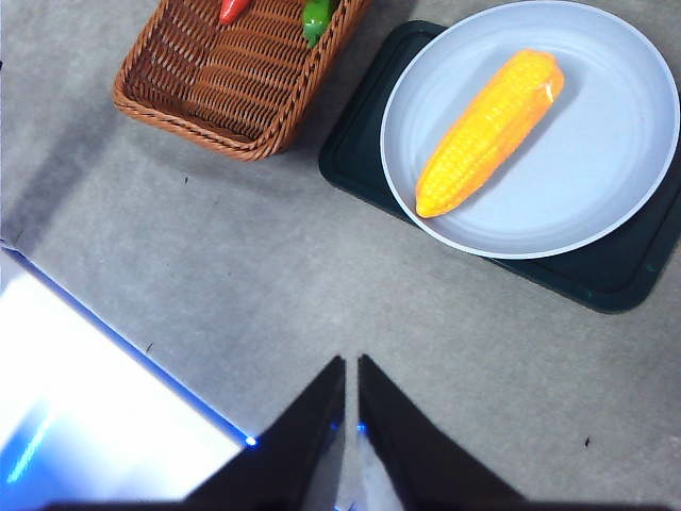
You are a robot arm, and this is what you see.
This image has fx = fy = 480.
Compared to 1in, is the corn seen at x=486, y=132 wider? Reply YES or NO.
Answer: YES.
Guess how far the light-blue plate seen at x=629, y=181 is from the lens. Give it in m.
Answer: 0.322m.
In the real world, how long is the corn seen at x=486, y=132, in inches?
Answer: 5.4in.
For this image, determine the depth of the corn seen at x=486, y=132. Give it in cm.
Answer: 32.7cm.
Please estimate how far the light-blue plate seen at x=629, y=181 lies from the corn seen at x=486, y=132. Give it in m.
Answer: 0.100m.
